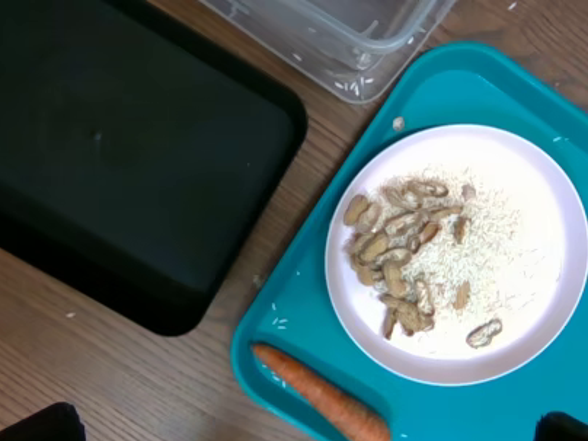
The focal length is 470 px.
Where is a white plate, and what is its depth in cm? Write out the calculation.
Pixel: (446, 144)
Endpoints: (363, 350), (552, 160)
Span in the image = √((552 − 363)² + (350 − 160)²) = 268 px
Actual span ≈ 18.9 cm
Distance = focal length × actual span ÷ span in the image = 470 × 18.9 ÷ 268 = 33.1 cm
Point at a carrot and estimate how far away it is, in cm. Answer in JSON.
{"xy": [352, 416], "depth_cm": 35.0}
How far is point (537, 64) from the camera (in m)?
0.331
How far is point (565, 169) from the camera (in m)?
0.341
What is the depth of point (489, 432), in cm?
37.8
